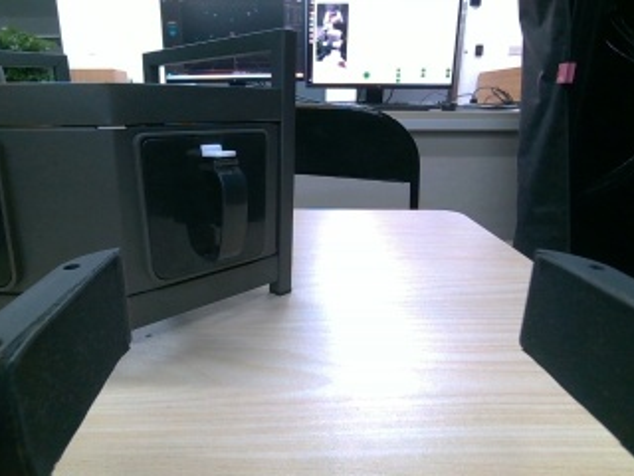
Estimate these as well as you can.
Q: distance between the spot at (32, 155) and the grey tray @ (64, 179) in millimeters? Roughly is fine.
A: About 17 mm
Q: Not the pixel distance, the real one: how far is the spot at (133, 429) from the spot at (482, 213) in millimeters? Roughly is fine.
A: About 1699 mm
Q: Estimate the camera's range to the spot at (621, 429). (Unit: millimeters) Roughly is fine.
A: About 80 mm
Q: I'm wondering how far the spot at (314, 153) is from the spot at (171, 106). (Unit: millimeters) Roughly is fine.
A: About 893 mm
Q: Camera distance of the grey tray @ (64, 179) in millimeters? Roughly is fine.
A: About 185 mm
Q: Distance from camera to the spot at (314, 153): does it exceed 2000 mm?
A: Nope
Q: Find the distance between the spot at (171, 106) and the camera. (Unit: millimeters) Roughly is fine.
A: About 196 mm
